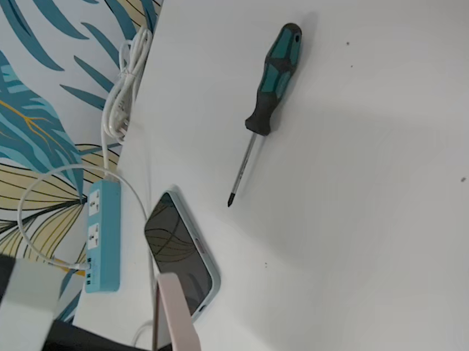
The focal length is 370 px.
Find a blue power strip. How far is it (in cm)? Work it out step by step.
Location: (104, 192)
Opposite edges: (102, 291), (105, 180)
Span in the image = √((105 - 102)² + (291 - 180)²) = 111 px
Actual span ≈ 15.6 cm
Distance = focal length × actual span / span in the image = 370 × 15.6 / 111 = 52.0 cm
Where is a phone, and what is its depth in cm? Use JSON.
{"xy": [179, 249], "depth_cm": 44.5}
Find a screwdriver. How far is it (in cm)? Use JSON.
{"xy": [282, 58], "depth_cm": 34.9}
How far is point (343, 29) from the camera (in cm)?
33.5
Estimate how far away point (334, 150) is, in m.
0.325
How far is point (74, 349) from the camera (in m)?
0.230
